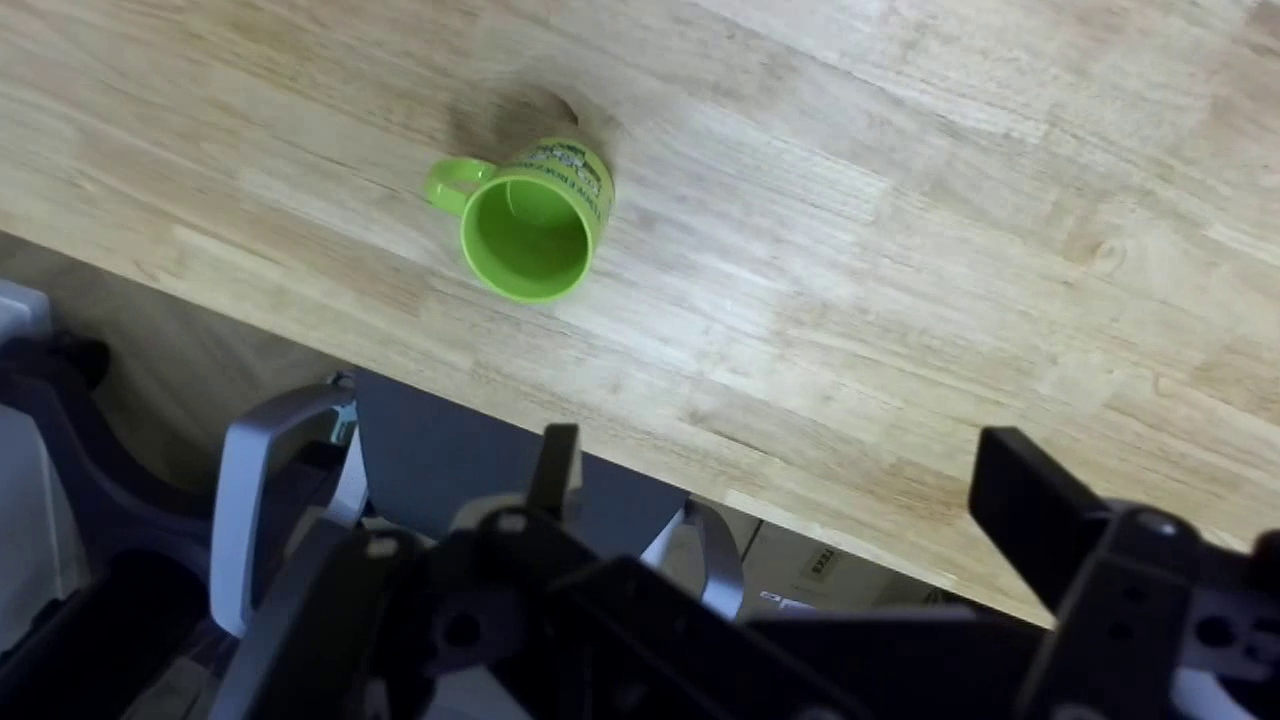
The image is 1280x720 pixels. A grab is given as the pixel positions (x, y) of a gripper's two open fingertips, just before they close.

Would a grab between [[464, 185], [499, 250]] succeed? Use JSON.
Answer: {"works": false, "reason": "finger_hits_object"}

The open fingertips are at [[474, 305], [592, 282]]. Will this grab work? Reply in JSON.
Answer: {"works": false, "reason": "slips"}

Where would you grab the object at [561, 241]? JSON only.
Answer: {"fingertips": [[448, 243], [571, 215]]}

